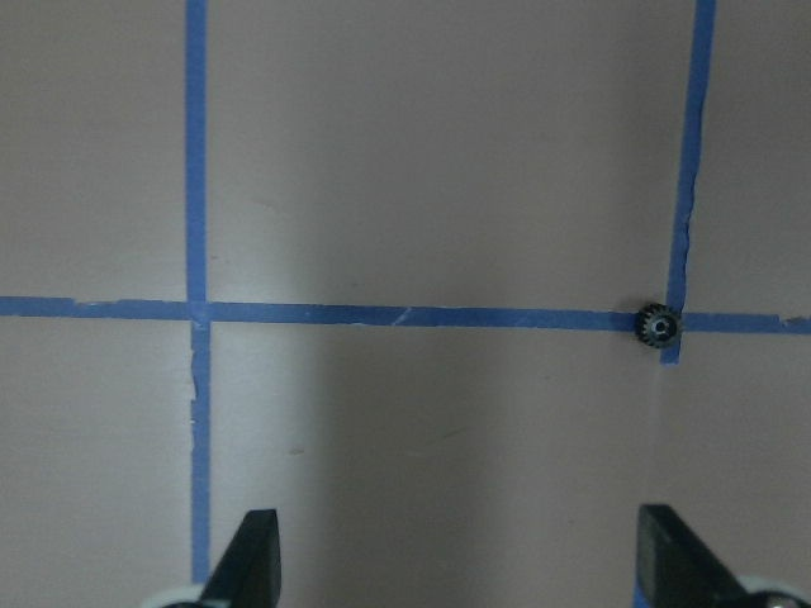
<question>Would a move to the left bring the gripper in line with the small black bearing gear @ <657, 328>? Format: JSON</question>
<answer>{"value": false}</answer>
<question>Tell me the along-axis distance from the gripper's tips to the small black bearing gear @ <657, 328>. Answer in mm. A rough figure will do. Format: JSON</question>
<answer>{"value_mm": 143}</answer>
